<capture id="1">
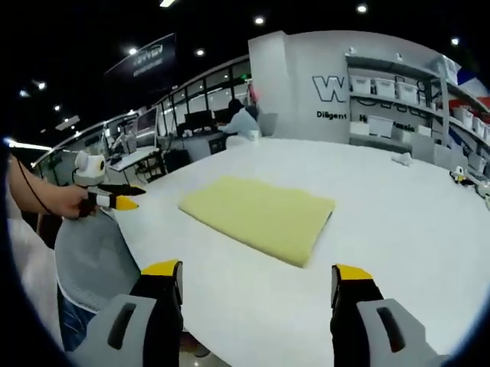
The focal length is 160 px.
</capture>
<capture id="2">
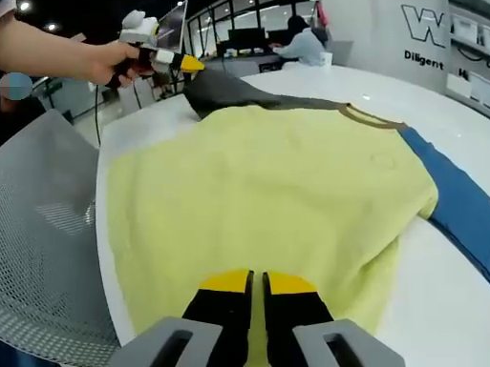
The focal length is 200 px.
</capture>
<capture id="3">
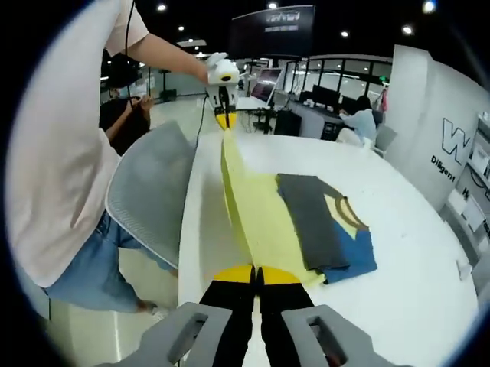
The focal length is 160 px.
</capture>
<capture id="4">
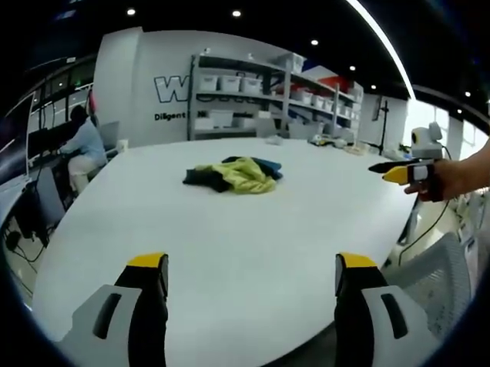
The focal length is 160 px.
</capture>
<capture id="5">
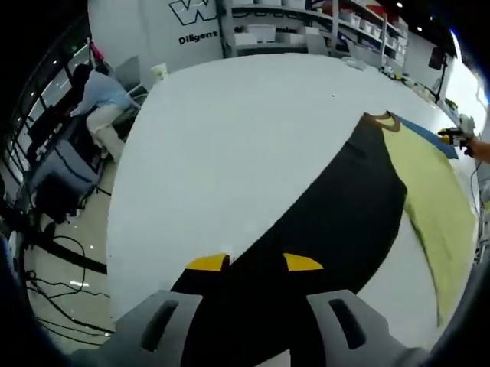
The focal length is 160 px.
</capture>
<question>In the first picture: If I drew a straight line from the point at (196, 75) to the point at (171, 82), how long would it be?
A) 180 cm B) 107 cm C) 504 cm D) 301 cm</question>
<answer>B</answer>
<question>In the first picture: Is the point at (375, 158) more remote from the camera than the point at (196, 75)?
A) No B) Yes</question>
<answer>A</answer>
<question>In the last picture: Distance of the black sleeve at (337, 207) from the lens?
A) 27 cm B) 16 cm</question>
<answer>B</answer>
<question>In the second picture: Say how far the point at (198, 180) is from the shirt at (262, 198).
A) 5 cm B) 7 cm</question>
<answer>B</answer>
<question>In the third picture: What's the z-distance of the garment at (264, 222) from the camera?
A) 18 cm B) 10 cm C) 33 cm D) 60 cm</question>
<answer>C</answer>
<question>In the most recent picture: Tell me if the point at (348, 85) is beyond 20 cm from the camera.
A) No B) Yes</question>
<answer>B</answer>
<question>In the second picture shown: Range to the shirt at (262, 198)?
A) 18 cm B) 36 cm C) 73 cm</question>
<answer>A</answer>
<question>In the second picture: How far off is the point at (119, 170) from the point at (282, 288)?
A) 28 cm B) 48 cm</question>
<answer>A</answer>
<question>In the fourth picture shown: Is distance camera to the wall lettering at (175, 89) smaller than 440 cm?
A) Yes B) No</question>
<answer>A</answer>
